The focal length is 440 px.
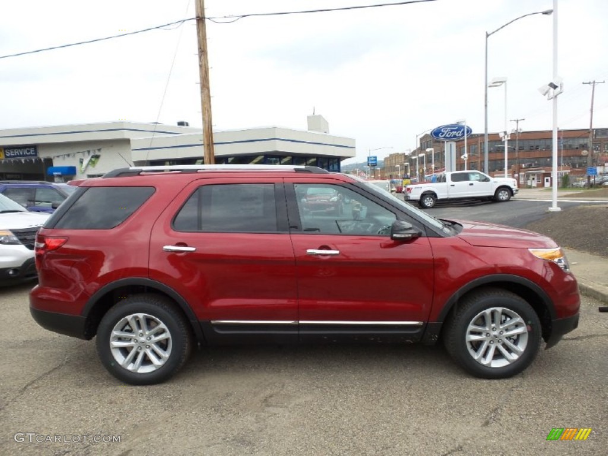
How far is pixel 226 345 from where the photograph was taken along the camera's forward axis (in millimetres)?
3758

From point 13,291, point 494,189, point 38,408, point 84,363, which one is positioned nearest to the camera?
point 38,408

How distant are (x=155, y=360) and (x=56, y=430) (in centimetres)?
81

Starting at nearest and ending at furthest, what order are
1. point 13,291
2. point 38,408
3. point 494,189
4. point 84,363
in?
point 38,408
point 84,363
point 13,291
point 494,189

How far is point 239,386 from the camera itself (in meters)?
3.58

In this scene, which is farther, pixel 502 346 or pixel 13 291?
pixel 13 291

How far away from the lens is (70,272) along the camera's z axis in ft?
11.8

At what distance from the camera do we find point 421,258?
3.47 meters

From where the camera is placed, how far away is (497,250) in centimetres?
350

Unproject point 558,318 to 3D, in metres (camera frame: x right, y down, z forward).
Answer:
(2.04, 0.73, 3.54)

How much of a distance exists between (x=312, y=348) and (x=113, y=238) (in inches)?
82.7

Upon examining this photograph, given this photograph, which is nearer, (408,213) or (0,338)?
(408,213)

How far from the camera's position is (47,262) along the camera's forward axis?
144 inches

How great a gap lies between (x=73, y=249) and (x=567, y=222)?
10929mm

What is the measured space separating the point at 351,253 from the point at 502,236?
1309mm

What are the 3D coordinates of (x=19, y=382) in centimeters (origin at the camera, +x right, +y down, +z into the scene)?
(-240, 131, 373)

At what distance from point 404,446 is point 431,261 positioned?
1.36 meters

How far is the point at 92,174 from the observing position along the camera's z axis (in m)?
29.4

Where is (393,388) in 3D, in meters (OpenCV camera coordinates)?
(0.70, 1.27, 3.48)

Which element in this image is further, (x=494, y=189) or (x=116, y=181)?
(x=494, y=189)

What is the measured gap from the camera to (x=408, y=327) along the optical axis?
354cm

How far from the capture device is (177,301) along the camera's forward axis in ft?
11.6

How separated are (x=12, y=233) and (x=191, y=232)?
178 inches
